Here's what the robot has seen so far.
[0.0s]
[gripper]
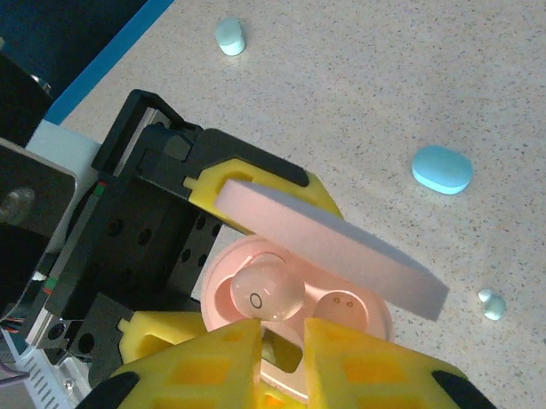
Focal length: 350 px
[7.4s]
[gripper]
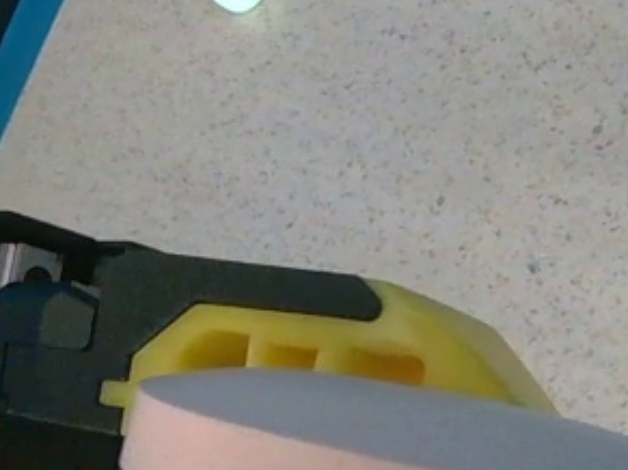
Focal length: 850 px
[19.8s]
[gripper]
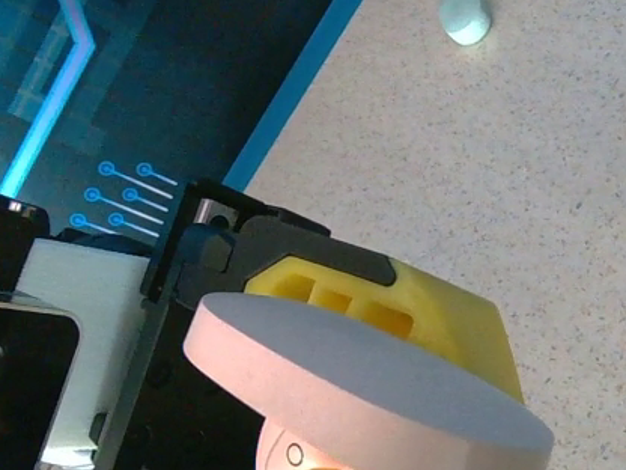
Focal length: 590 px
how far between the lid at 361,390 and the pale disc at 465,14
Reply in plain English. Estimated: 51.1 cm.
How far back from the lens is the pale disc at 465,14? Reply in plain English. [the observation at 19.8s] Estimated at 51.7 cm.
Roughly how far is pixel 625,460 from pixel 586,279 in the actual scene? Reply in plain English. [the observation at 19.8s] Straight line: 11.8 cm.
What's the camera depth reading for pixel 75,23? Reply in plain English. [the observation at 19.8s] It's about 65.4 cm away.
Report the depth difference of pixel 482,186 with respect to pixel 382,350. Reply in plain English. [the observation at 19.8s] Pixel 482,186 is farther by 38.3 cm.
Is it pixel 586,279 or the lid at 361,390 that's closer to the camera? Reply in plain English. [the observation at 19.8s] The closer one is the lid at 361,390.
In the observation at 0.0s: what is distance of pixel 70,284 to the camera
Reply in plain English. Close to 11.0 cm.
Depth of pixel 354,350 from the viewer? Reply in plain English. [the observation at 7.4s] 10.9 cm or so.
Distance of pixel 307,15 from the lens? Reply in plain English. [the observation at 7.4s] It's about 53.1 cm away.
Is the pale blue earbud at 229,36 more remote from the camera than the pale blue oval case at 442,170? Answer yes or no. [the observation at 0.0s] Yes.
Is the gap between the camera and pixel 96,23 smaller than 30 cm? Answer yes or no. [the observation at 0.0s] No.
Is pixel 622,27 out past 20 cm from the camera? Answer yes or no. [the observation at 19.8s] Yes.
